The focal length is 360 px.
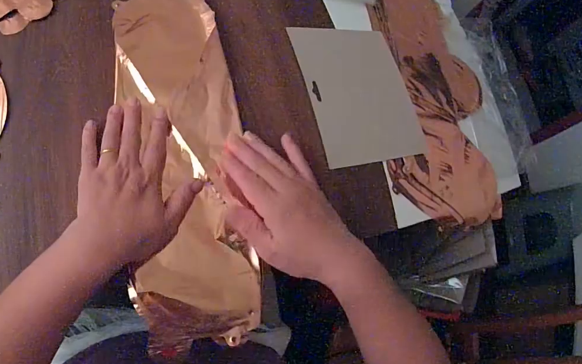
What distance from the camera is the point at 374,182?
0.432m

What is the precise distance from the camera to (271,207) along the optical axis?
31.3cm

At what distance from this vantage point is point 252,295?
0.339m

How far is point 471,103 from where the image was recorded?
1.810 feet

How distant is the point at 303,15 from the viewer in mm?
458

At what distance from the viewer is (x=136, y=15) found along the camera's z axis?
36.0cm

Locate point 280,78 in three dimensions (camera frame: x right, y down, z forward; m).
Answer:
(-0.009, -0.121, 0.413)

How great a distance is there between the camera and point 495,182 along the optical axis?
1.785ft

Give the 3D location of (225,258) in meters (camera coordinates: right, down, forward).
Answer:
(-0.061, 0.074, 0.339)

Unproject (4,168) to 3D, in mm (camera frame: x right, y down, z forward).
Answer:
(-274, -11, 269)

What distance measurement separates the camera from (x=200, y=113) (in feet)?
1.186

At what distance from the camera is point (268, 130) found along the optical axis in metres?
0.388
